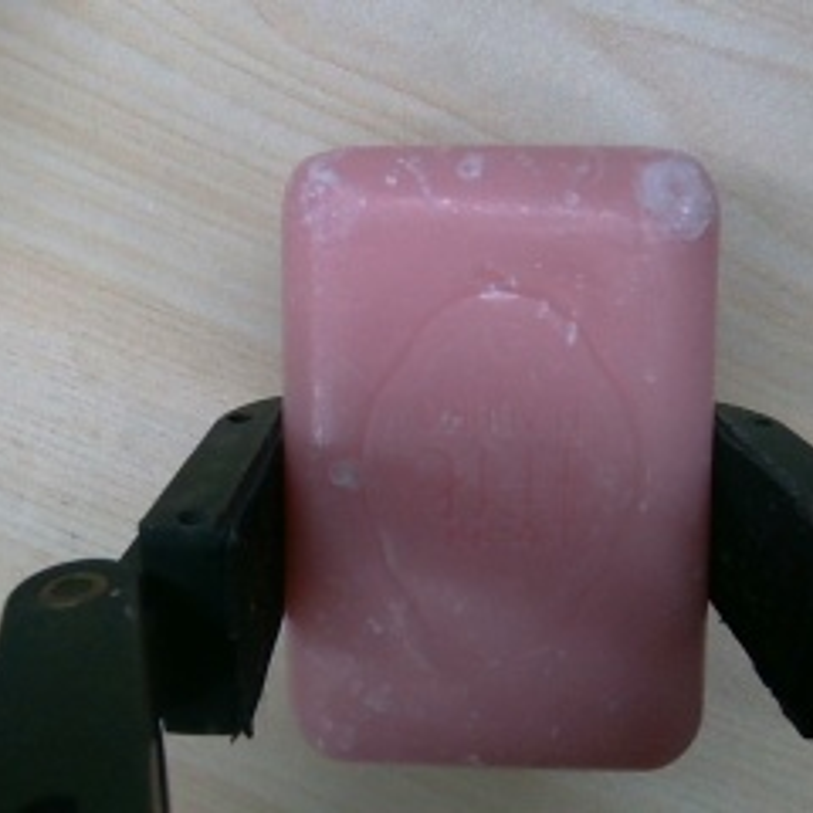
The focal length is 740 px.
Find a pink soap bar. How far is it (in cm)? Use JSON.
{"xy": [499, 269], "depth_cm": 8.1}
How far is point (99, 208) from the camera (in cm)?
13.0
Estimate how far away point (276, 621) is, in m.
0.085
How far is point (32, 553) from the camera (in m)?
0.138
